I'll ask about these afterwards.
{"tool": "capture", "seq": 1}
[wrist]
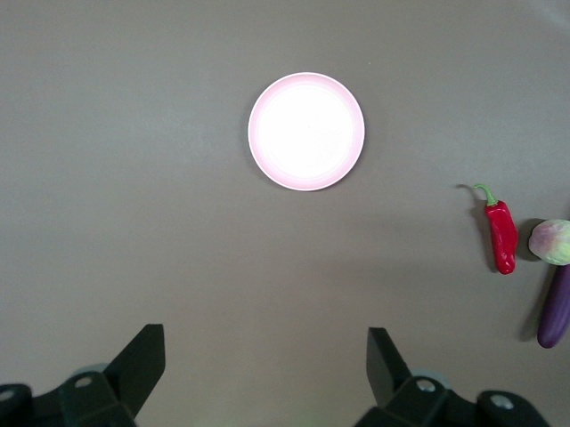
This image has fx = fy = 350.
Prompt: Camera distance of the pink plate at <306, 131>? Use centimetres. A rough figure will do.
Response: ~60 centimetres

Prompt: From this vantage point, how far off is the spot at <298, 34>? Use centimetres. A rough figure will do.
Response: ~59 centimetres

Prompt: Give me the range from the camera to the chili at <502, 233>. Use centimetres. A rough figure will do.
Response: ~59 centimetres

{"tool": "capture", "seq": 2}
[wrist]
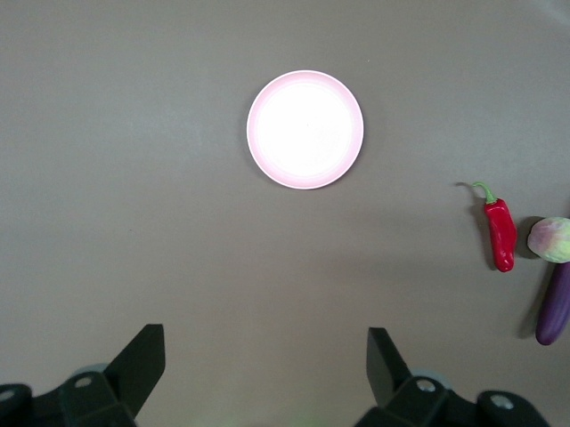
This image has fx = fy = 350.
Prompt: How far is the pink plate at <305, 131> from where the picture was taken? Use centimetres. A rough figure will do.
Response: ~60 centimetres

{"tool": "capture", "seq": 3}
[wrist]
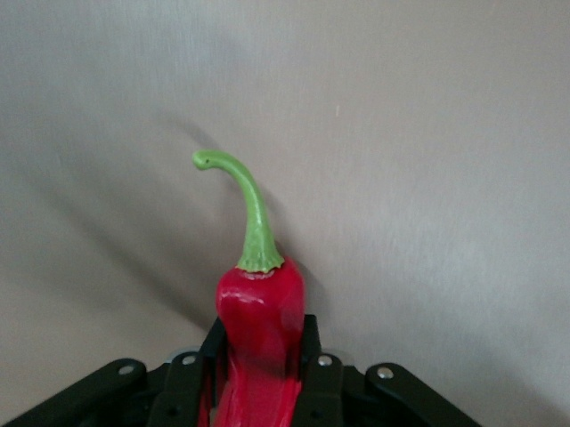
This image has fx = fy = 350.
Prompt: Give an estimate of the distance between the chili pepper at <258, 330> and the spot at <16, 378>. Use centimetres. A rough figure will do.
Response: ~13 centimetres

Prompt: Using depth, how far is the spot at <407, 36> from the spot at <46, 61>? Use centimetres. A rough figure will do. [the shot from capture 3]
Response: ~15 centimetres

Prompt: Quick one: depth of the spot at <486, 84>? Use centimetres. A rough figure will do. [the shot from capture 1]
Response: ~59 centimetres

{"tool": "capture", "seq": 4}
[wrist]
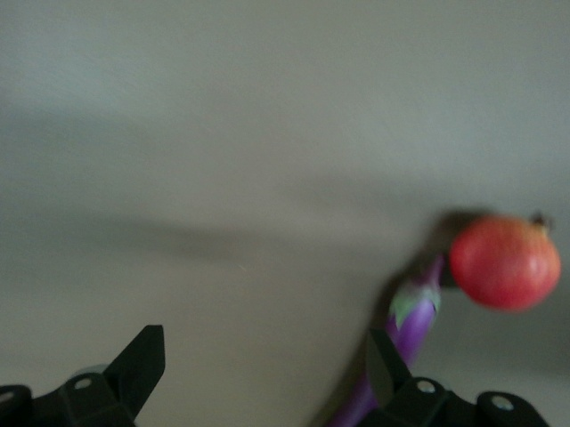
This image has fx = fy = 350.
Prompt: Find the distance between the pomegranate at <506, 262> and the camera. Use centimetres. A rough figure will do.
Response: ~27 centimetres

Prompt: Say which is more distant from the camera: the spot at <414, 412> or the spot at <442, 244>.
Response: the spot at <442, 244>

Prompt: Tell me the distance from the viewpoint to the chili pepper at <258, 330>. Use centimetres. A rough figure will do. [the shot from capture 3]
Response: ~13 centimetres

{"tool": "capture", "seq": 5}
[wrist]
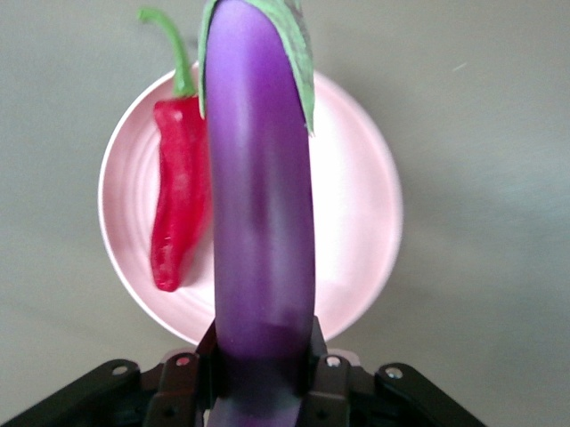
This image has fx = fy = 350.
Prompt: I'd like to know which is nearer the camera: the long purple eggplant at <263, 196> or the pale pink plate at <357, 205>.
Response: the long purple eggplant

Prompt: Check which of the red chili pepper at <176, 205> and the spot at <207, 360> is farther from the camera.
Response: the red chili pepper at <176, 205>

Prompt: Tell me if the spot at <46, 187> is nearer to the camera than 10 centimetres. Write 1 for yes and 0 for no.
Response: 0

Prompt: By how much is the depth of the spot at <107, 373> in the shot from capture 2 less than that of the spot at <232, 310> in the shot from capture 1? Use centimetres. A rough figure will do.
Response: 54 centimetres

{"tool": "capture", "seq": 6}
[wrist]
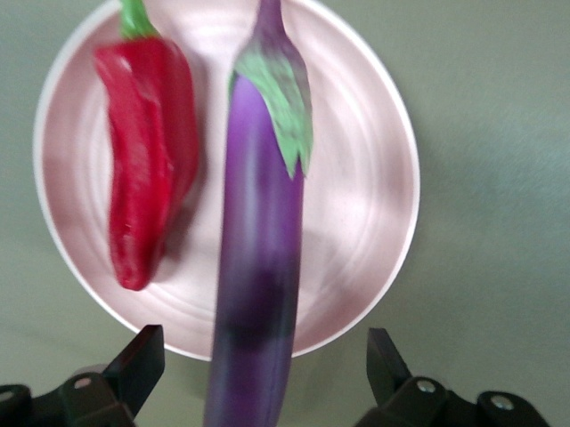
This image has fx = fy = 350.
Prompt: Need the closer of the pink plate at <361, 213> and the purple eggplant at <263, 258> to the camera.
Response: the purple eggplant

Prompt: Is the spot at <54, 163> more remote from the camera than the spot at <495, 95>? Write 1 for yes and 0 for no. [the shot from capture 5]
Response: 1

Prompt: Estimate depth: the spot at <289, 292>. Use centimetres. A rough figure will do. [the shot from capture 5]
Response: ~11 centimetres

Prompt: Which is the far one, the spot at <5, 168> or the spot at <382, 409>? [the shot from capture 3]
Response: the spot at <5, 168>

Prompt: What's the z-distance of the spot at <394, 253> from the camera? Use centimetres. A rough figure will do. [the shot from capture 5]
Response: ~21 centimetres

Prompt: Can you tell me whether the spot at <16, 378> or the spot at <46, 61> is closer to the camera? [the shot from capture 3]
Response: the spot at <46, 61>

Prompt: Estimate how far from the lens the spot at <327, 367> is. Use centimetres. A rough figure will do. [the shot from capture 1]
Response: ~66 centimetres

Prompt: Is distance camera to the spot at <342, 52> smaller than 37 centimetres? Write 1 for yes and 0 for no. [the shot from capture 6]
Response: 1

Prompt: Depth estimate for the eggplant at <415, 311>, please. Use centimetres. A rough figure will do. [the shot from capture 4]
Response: ~29 centimetres

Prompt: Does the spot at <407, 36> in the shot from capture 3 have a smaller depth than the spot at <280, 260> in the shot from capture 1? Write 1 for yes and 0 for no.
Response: 1

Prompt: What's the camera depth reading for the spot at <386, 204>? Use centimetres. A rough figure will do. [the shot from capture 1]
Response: ~62 centimetres

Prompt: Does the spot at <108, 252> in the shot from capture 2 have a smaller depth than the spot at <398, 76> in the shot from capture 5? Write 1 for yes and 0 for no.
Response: 0

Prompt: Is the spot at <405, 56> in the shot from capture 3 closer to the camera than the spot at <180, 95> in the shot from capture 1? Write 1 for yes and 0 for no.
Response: 1

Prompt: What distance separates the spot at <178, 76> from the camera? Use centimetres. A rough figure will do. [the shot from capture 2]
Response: ~60 centimetres

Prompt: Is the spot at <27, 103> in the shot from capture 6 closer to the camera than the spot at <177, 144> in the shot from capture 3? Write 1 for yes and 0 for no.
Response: 0

